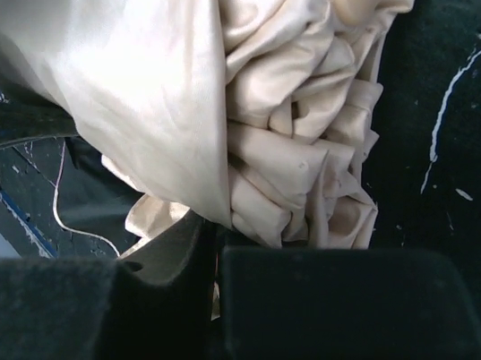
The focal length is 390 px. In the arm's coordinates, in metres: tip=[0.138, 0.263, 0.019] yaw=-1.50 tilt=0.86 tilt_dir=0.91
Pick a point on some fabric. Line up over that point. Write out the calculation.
Fabric: at (170, 30)
Going straight down, the gripper lands at: (233, 187)
Offset right in the image ~ 0.036 m, ignoring height (the point only appears left of the landing spot because of the viewpoint)
Offset up in the image ~ 0.063 m
Image right, in the arm's axes = (cos(yaw), sin(yaw)) = (cos(-1.50), sin(-1.50)) = (0.071, -0.997)
Image up, in the arm's axes = (-sin(yaw), cos(yaw)) = (0.997, 0.071)
Move = offset right * image right + offset up * image up = 0.036 * (0.071, -0.997) + 0.063 * (0.997, 0.071) = (0.065, -0.031) m
Target = tip + move = (0.138, 0.263) + (0.065, -0.031) = (0.203, 0.232) m
Length of the move = sqrt(0.065**2 + (-0.031)**2) = 0.072 m
Lined up before moving (within 0.02 m)? 0.072 >= 0.02, so no
